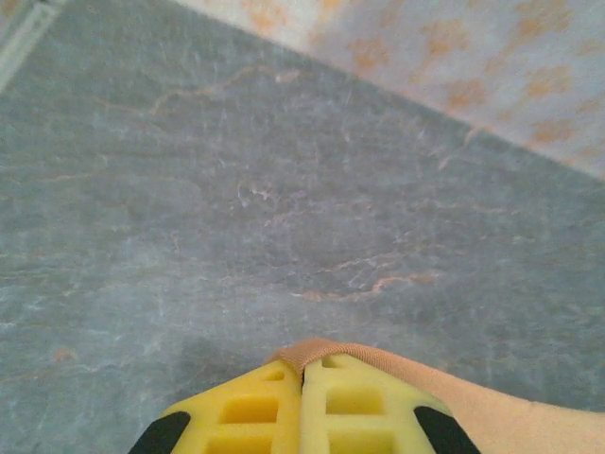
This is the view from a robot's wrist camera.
What's the distance from my viewpoint to point (343, 271)?
1: 1376 millimetres
2: 417 millimetres
3: 2501 millimetres
4: 757 millimetres
Answer: 2
Give me the range from the camera to point (290, 319).
1: 386 millimetres
2: 812 millimetres
Answer: 1
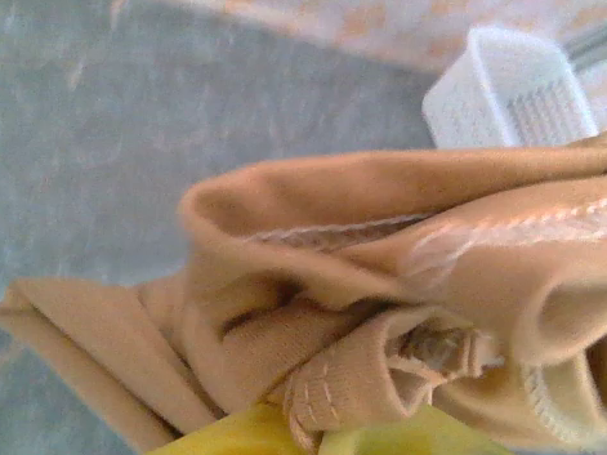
What's the distance from my viewpoint to point (548, 5)?
1: 324 millimetres
2: 563 millimetres
Answer: 2
Give me the range from the camera to point (174, 22).
1: 412 millimetres
2: 903 millimetres
3: 1980 millimetres
Answer: 1
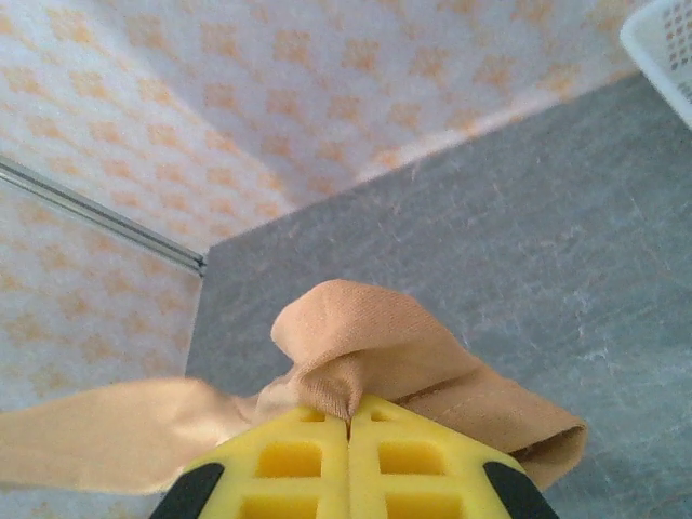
What's the distance from my viewpoint to point (496, 181)?
1: 624 millimetres
2: 69 millimetres
3: 300 millimetres
4: 144 millimetres
Answer: 1
Give me the range from the camera to the t-shirt at (368, 335).
1: 27 millimetres
2: 49 millimetres
3: 159 millimetres
4: 88 millimetres
Answer: 4
